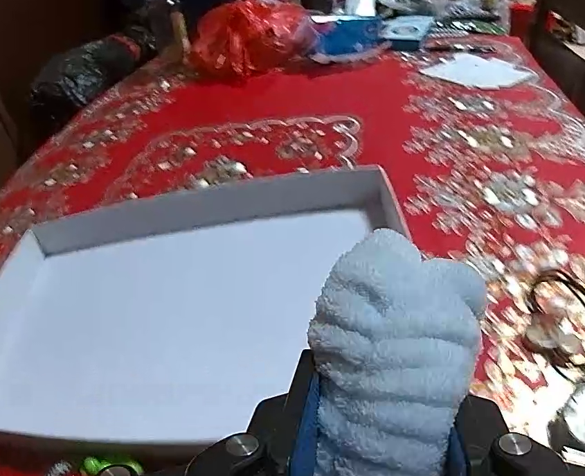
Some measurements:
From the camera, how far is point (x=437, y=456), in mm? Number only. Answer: 76
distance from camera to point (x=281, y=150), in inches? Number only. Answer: 17.9
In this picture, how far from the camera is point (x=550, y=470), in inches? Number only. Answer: 2.3
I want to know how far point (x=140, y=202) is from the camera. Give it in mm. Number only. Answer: 354
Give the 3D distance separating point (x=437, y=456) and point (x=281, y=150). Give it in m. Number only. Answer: 0.405
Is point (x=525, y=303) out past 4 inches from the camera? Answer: Yes.
